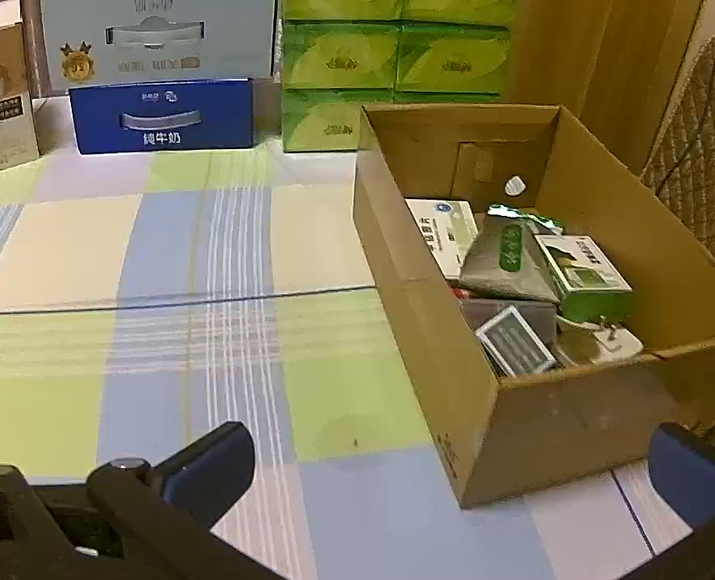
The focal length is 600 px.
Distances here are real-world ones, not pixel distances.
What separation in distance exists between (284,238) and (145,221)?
15.2cm

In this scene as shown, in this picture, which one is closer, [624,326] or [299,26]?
[624,326]

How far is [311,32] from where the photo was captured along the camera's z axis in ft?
2.039

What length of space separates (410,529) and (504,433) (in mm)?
101

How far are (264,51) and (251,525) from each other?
504 mm

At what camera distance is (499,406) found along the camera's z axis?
30.6 cm

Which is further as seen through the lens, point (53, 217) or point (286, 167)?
point (286, 167)

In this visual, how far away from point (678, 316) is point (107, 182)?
608 millimetres

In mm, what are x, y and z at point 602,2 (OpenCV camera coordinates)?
(393, -485, 858)

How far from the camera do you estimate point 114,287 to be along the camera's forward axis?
527 mm

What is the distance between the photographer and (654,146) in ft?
3.541

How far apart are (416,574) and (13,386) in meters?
0.345

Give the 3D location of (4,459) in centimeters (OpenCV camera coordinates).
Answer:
(-26.9, 12.4, 38.2)

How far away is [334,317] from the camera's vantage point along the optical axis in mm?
518

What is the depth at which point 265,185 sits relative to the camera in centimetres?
66.3

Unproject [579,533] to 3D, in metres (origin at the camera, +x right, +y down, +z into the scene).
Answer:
(0.146, 0.168, 0.365)

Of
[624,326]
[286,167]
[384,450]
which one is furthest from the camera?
[286,167]

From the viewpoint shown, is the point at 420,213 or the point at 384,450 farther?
the point at 420,213

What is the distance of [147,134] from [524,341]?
554mm

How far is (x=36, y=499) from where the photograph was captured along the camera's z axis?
80 millimetres

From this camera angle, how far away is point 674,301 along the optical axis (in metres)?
0.440

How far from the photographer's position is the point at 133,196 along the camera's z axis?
633 mm

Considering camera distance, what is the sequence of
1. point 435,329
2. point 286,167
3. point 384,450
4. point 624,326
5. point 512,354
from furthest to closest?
point 286,167 > point 624,326 > point 384,450 > point 435,329 > point 512,354
